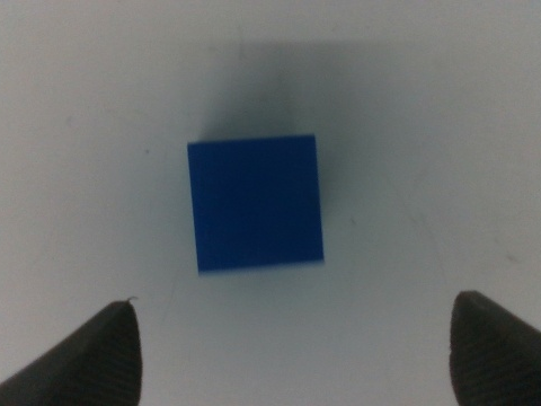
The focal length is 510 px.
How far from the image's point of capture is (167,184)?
0.241 metres

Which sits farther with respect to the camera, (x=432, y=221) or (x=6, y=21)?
(x=432, y=221)

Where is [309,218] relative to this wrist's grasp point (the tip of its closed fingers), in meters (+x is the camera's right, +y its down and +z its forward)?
(0.009, -0.025, 0.077)

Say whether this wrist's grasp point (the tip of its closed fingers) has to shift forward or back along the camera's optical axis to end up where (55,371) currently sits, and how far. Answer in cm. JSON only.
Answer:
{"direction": "back", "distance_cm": 3.3}

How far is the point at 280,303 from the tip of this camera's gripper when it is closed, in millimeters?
134

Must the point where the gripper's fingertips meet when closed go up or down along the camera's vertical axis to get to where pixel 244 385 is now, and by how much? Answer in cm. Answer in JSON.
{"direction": "down", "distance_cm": 5.9}

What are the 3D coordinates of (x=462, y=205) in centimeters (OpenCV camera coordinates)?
(9.7, 0.1, 25.7)

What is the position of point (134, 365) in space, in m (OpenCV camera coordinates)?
(-0.030, 0.037, 0.116)

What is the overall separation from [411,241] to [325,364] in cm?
7.6

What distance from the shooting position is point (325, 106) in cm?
24.6

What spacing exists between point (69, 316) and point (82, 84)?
0.353 ft

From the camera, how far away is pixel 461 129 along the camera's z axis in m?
0.254

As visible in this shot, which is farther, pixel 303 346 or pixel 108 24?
pixel 303 346

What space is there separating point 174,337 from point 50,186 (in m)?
0.091

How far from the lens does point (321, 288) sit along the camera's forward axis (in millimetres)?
253

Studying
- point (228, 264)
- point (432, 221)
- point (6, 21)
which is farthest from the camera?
point (432, 221)

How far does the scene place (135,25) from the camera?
0.768 feet

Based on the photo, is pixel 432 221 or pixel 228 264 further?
pixel 432 221

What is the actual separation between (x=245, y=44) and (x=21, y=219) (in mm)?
130

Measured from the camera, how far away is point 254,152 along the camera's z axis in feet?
0.637

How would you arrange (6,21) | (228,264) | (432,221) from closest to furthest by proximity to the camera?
(228,264)
(6,21)
(432,221)

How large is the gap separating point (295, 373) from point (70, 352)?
7.08 inches

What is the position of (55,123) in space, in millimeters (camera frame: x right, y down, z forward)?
(-97, -36, 234)

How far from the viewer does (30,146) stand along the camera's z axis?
0.234 metres

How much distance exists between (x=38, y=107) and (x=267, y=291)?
5.34 inches

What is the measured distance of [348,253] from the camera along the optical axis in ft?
0.831

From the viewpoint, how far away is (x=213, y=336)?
250 millimetres
